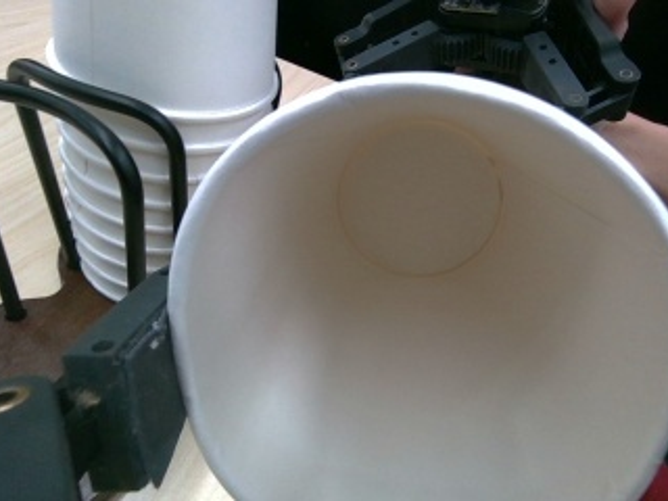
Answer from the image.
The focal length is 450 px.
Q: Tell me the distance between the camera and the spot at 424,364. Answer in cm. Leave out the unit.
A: 11.7
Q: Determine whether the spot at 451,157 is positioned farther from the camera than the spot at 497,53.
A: no
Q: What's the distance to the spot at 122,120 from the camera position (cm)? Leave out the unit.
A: 16.7
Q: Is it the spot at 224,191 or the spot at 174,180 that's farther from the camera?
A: spot at 174,180
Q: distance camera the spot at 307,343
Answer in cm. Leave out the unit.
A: 11.0
